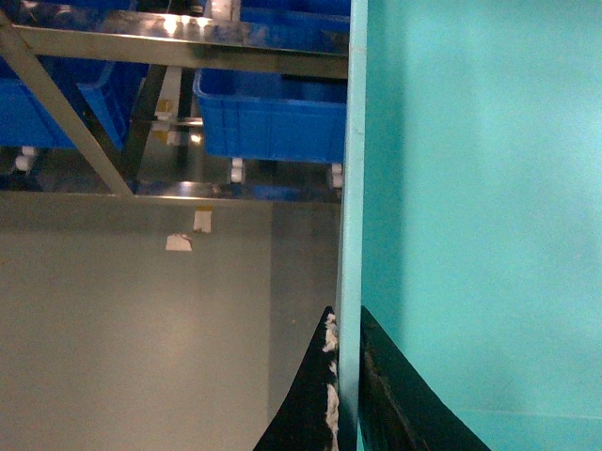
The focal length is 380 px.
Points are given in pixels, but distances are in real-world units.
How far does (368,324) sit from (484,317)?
0.372 ft

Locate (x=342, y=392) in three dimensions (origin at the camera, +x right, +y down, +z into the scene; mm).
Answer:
(7, 32, 76)

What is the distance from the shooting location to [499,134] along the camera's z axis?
0.619ft

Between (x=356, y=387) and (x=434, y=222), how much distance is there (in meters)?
0.12

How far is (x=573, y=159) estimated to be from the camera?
18.7cm

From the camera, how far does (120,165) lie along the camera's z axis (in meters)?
0.68

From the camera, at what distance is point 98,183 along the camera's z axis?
2.495ft

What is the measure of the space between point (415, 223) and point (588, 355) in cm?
10.0

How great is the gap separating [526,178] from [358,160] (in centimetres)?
14.2

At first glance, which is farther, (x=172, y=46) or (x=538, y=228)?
(x=172, y=46)

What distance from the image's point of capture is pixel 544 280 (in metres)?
0.18

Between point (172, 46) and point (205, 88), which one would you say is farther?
point (205, 88)

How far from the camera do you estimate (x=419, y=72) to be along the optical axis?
193 millimetres

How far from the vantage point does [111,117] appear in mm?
711

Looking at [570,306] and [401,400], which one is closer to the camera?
[401,400]

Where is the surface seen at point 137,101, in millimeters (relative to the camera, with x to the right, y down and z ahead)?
(-375, -292, 839)

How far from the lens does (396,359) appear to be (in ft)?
0.24
